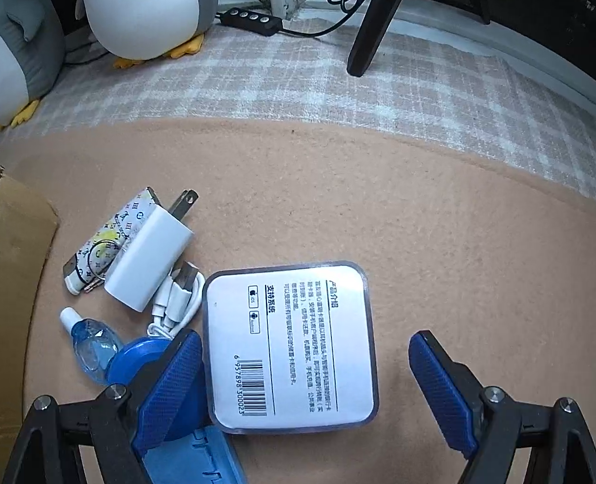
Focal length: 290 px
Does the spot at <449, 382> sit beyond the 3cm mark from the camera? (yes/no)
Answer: Yes.
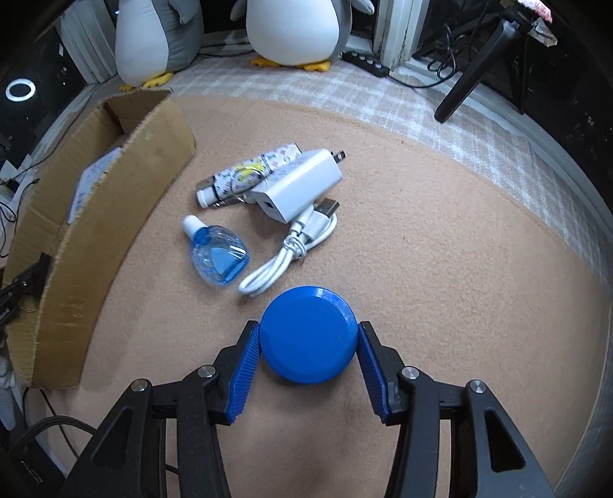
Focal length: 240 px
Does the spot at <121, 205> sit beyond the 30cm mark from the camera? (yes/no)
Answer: No.
